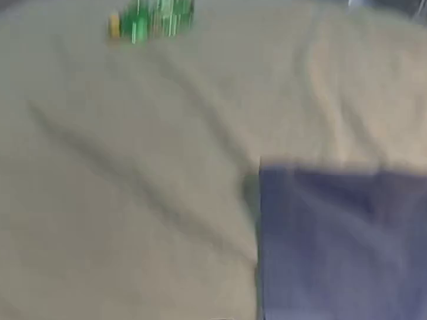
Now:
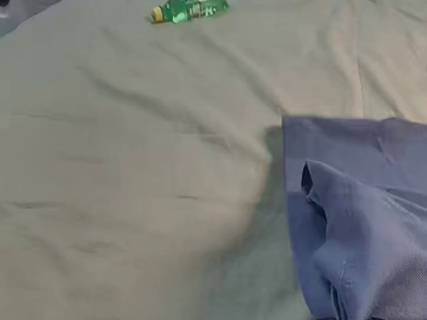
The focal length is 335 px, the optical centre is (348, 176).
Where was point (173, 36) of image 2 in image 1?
[129, 58]
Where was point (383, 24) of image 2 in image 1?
[365, 46]
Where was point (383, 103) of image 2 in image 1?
[367, 146]
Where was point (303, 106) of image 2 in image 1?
[276, 150]
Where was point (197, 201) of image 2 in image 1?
[147, 292]
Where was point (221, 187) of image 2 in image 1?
[175, 273]
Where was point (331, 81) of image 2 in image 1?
[308, 121]
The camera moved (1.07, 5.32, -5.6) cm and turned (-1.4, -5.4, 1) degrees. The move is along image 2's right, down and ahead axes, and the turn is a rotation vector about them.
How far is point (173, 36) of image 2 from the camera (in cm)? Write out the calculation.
In image 1: (129, 58)
Lens distortion: too large to triangulate
Estimated depth ≈ 48.1 cm
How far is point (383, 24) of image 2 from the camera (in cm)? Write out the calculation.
In image 1: (365, 46)
Lens distortion: too large to triangulate
Estimated depth ≈ 62.9 cm
